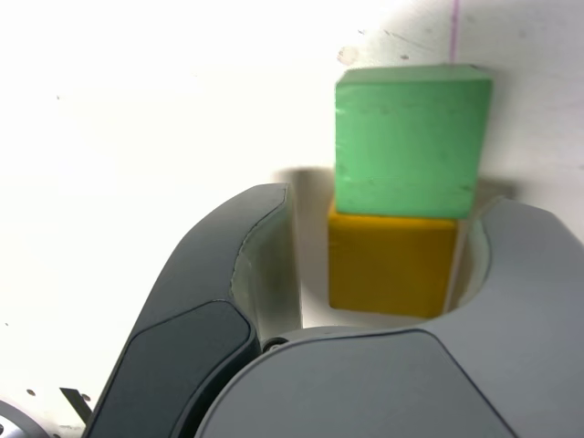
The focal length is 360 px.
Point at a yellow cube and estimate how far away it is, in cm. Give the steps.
Position in the image: (391, 265)
Opposite edges: (328, 257), (451, 270)
Size in pixels = √((451 - 328)² + (270 - 257)²) = 124 px
Real size ≈ 3.9 cm
Depth = focal length × real size / size in pixels = 360 × 3.9 / 124 = 11.3 cm
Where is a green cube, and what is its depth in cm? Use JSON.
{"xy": [405, 146], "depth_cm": 10.4}
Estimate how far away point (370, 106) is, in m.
0.102
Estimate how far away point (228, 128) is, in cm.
15.3
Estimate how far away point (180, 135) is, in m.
0.161
